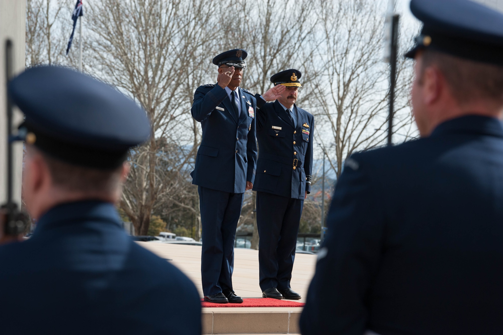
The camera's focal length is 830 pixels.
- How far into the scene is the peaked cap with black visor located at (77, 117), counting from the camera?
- 1.56 m
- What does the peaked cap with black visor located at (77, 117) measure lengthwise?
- 0.27 m
